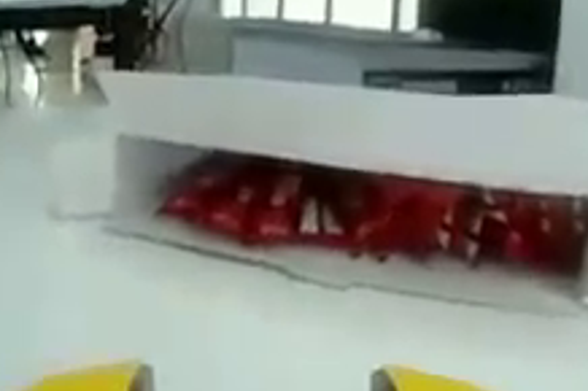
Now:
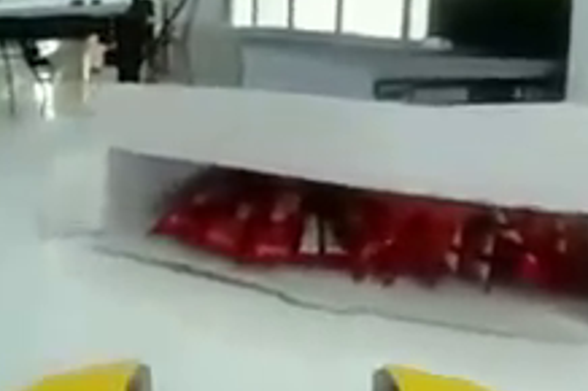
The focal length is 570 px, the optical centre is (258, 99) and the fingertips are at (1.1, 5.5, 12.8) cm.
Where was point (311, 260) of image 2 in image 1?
[311, 239]
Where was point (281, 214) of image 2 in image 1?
[281, 198]
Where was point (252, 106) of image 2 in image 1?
[249, 94]
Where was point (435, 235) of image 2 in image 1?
[427, 215]
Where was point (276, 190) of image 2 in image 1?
[277, 173]
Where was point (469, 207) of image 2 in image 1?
[459, 189]
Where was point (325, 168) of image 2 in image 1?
[324, 152]
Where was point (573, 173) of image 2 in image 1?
[558, 159]
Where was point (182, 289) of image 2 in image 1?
[188, 268]
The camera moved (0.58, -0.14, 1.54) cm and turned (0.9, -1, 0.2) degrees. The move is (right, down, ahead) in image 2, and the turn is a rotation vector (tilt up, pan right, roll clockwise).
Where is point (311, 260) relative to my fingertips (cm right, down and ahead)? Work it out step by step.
Same point in image 1: (311, 239)
Lens distortion: too large to triangulate
Estimated depth ≈ 25.7 cm
Right of the camera ≈ 2.5 cm
Down from the camera ≈ 7.5 cm
Offset = (right, down, depth) - fingertips = (2.5, 7.5, 25.7) - (1.1, 5.5, 12.8) = (1.4, 2.0, 12.9) cm
Would the fingertips close on that exact spot? no
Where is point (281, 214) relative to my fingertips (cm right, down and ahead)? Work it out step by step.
Same point in image 1: (281, 198)
Lens distortion: small
Corrected for the turn = (281, 198) rotated by (-0.9, 1, -0.2) degrees = (291, 207)
Parallax in x = 291 - 281 = 10 px
Pixels from centre = 291 - 258 = 33 px
Depth = (focal length · move right - pixels from centre · move ahead) / parallax = (570 · 0.58 - 33 · 1.54) / 10 = (330.6 - 50.82) / 10 = 279.78 / 10 = 28.0 cm
Right of the camera = (x - centre x) · depth / focal length = (281 - 258) · 28.0 / 570 = 1.1 cm
Down from the camera = (y - centre y) · depth / focal length = (214 - 99) · 28.0 / 570 = 5.6 cm
Offset = (right, down, depth) - fingertips = (1.1, 5.6, 28.0) - (1.1, 5.5, 12.8) = (0.0, 0.1, 15.2) cm
Would the fingertips close on that exact spot? no
